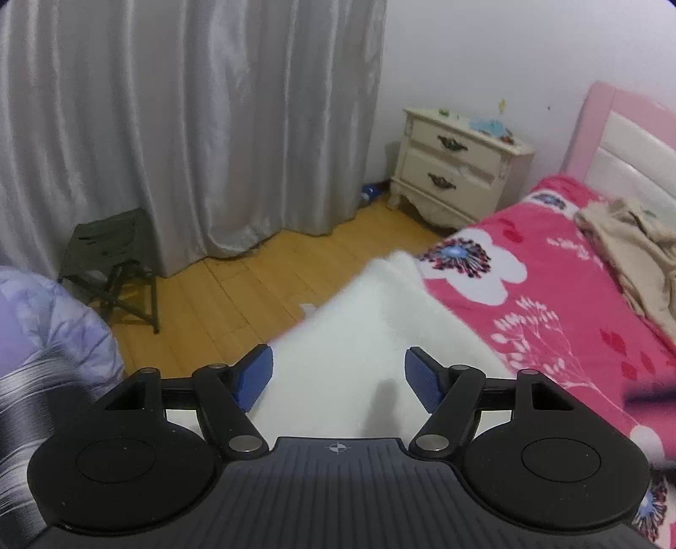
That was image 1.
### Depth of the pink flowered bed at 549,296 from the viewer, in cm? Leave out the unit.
43

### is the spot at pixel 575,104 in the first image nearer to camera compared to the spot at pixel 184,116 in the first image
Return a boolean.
false

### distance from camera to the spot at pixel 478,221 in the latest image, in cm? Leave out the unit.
121

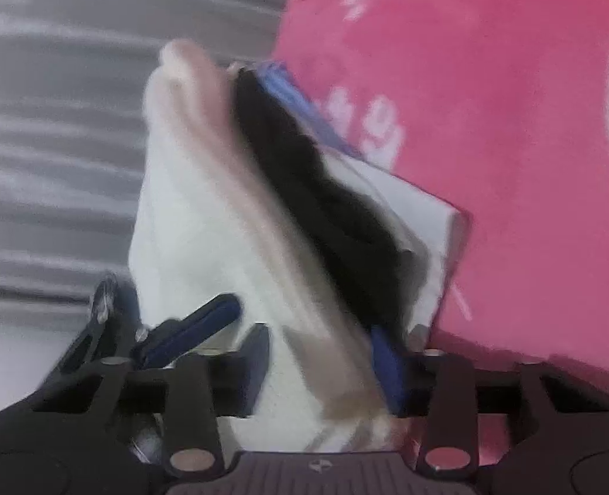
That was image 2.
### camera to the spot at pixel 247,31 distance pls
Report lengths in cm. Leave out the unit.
107

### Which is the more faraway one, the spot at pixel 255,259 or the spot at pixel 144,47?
spot at pixel 144,47

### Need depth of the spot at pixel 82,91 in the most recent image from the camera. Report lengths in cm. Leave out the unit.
103

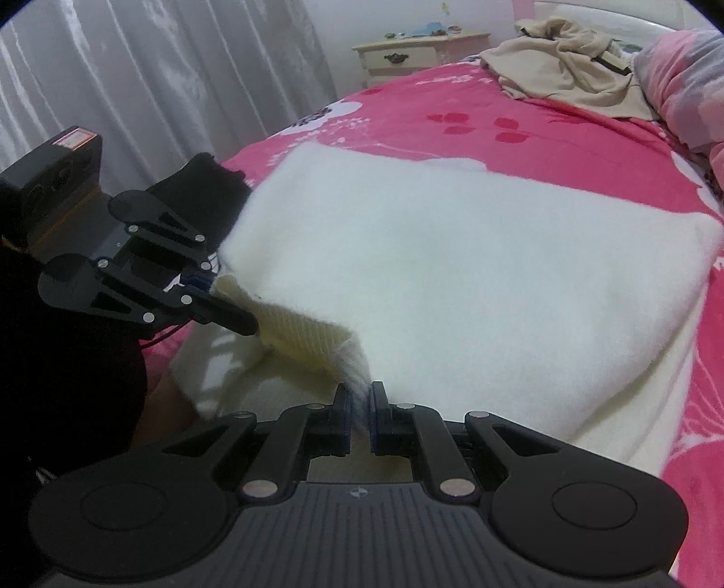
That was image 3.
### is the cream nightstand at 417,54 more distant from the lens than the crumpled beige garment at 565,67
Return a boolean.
true

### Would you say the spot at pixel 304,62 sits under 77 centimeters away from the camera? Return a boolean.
false

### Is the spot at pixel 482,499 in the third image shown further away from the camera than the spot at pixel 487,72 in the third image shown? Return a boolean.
false

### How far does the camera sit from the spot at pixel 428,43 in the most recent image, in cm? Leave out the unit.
103

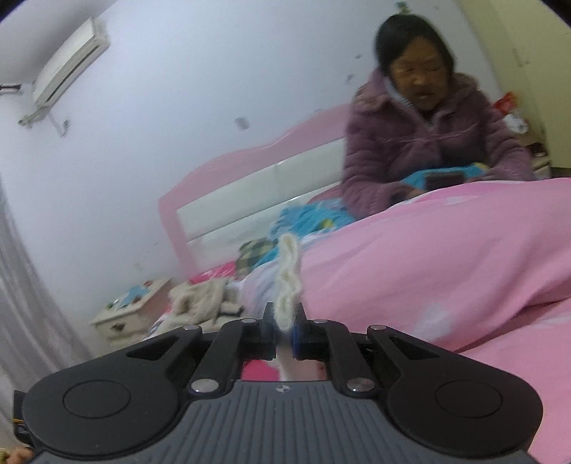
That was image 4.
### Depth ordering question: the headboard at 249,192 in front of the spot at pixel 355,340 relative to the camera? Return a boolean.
false

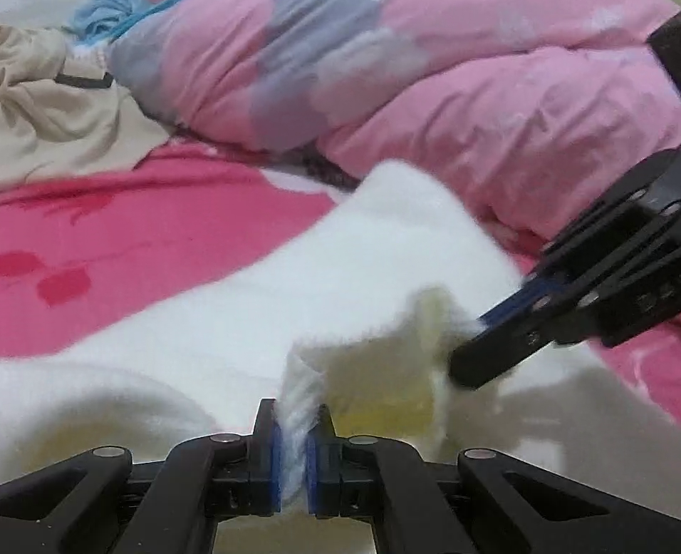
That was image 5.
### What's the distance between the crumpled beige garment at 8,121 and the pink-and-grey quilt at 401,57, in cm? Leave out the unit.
44

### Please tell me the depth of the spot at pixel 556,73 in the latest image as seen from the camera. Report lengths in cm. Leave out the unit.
39

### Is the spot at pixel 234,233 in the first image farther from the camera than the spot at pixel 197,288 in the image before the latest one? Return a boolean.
true

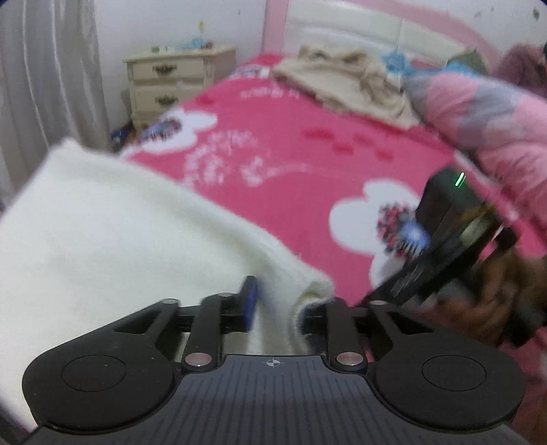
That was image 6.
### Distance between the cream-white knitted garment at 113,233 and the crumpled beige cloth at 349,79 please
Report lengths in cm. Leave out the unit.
73

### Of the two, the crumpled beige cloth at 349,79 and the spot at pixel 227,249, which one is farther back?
crumpled beige cloth at 349,79

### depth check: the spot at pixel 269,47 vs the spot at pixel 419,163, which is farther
spot at pixel 269,47

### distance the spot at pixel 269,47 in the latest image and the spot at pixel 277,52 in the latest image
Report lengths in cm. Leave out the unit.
6

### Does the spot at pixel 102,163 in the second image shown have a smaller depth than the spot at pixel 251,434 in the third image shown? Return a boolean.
false

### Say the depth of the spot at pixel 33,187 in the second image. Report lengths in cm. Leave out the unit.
114

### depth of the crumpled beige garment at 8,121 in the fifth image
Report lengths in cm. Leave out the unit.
51

